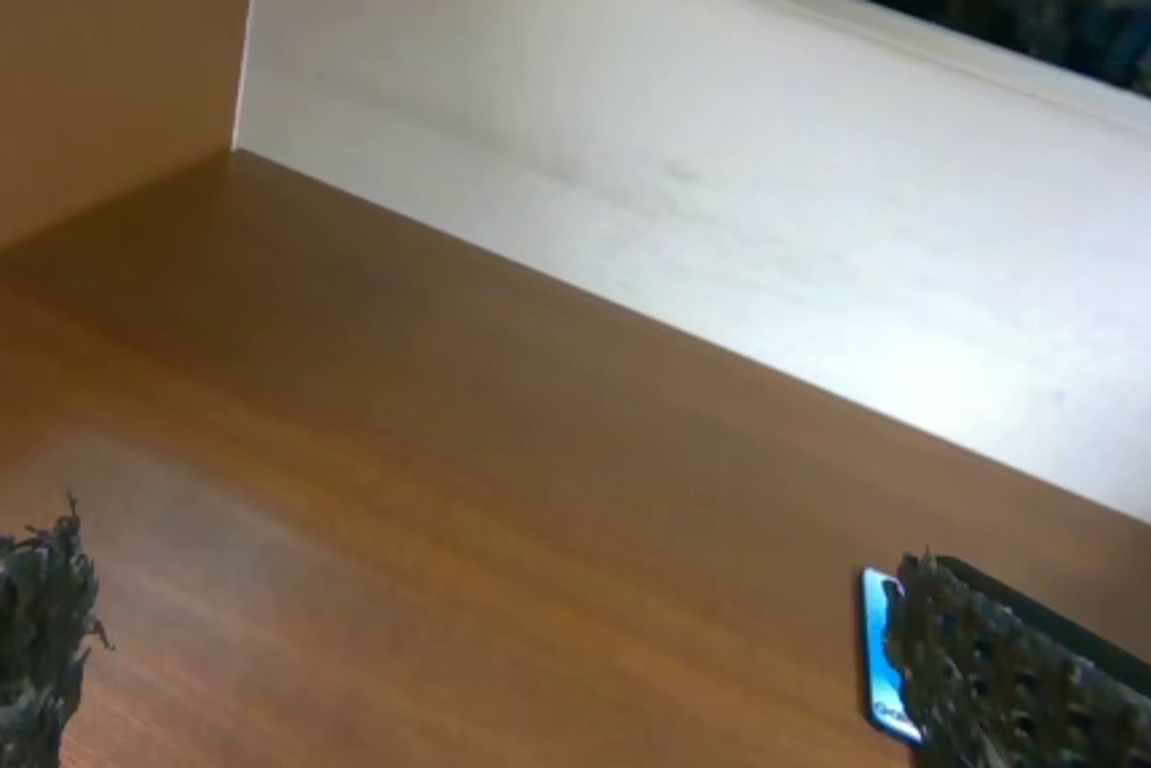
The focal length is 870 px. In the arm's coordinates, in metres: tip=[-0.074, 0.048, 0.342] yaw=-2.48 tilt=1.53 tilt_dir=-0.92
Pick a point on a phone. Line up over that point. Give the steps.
Phone: pixel (895, 715)
Going straight down, the gripper lands: below the image
Gap right in the image ≈ 0.041 m
Gap up in the image ≈ -0.011 m, after correcting for the viewing angle (in raw pixels, the point is above the landing spot)
Image right, in the arm's axes = (cos(yaw), sin(yaw)) = (cos(-2.48), sin(-2.48)) = (-0.789, -0.614)
Image up, in the arm's axes = (-sin(yaw), cos(yaw)) = (0.614, -0.789)
Move = gap right · image right + gap up · image up = 0.041 · (-0.789, -0.614) + (-0.011) · (0.614, -0.789) = (-0.039, -0.016) m
Target = tip + move = (-0.074, 0.048) + (-0.039, -0.016) = (-0.113, 0.032) m
Distance to move = √((-0.039)² + (-0.016)²) = 0.042 m
Lined up before the move (within 0.02 m)? 0.042 ≥ 0.02, so no
